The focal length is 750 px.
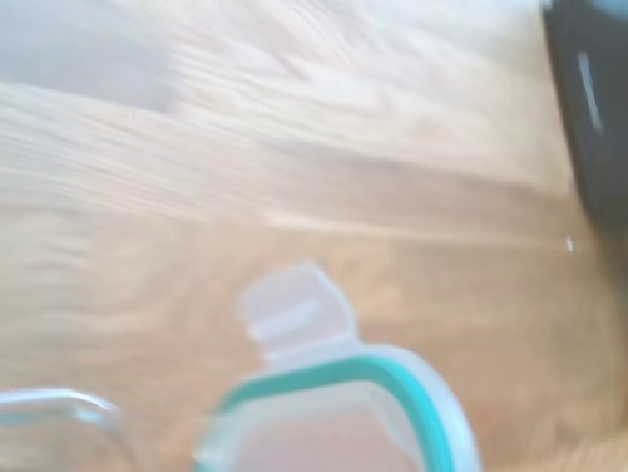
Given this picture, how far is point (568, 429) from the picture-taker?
524 millimetres

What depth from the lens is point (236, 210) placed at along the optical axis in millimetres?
370

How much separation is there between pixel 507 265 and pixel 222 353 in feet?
0.87

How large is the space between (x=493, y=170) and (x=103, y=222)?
32.5 centimetres

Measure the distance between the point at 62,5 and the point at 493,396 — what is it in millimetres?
332

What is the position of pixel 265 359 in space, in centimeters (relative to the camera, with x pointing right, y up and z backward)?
(-2.3, -5.9, -35.5)

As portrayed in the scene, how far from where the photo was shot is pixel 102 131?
328mm

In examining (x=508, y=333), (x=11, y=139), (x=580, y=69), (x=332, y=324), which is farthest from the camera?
(x=580, y=69)

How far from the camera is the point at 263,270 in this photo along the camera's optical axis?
14.56 inches

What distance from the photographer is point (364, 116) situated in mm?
463

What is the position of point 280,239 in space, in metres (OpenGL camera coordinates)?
(-0.017, -0.002, -0.384)

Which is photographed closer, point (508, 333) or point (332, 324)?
point (332, 324)

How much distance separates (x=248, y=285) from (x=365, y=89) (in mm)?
171

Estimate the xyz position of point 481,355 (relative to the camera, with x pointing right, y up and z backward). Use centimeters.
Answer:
(10.7, -7.6, -47.8)

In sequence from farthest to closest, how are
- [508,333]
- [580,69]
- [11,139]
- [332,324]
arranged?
[580,69] → [508,333] → [332,324] → [11,139]

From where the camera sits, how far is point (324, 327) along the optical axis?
1.271 ft

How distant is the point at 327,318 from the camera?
39.1 centimetres

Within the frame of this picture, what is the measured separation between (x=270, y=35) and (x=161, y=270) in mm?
164

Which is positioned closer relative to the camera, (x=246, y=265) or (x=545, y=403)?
(x=246, y=265)

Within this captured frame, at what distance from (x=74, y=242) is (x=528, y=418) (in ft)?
1.07

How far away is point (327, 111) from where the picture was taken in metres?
0.44

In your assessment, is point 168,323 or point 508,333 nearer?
point 168,323

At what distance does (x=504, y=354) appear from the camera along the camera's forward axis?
497mm
